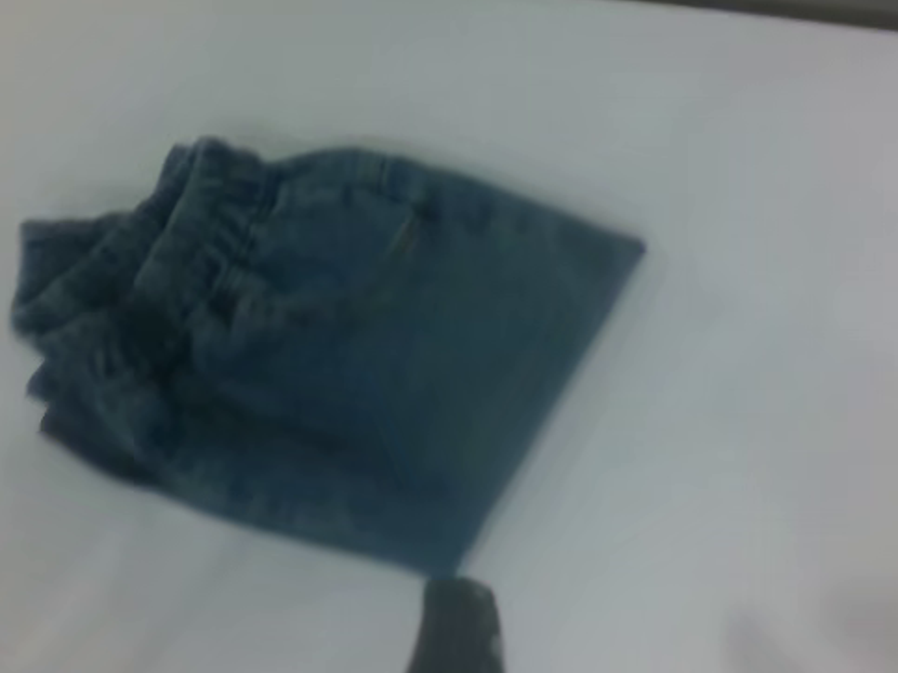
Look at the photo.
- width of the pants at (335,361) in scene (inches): 8.3
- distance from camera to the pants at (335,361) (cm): 57.6
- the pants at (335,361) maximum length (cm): 30.1
